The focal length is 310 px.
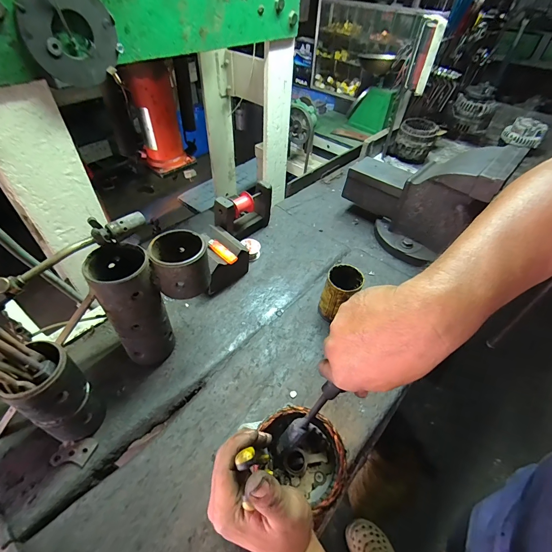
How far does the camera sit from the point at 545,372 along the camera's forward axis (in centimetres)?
155.3

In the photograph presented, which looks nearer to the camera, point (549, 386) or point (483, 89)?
point (483, 89)

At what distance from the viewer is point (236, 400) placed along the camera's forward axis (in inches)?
21.95

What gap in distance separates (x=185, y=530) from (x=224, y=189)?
1.21 m

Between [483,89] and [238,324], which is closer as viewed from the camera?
[238,324]

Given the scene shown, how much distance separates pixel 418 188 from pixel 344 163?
0.50 metres

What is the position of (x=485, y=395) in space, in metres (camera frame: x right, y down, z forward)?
(1.042, 0.593, 1.520)

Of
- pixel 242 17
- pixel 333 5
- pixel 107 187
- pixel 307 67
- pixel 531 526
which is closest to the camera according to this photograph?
pixel 531 526

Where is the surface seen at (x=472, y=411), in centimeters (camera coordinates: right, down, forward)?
(94.9, 65.3, 147.2)

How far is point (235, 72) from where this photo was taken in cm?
103.2

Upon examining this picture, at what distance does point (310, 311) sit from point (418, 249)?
34.7 centimetres

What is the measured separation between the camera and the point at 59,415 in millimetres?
423

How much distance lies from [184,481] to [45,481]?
20.0cm

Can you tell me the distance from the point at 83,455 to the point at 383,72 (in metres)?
1.67

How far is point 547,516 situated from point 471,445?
4.201 feet

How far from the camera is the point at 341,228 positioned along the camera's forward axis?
3.043 ft

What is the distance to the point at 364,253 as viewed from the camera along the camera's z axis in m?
0.85

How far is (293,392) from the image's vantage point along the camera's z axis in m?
0.57

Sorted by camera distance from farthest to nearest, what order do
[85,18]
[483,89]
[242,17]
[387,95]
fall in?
[387,95], [483,89], [242,17], [85,18]

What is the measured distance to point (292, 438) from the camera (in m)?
0.42

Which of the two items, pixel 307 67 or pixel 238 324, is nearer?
pixel 238 324

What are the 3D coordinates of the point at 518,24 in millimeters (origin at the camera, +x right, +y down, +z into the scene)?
(1303, -1356, 1642)

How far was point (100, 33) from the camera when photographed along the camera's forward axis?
50.0 cm
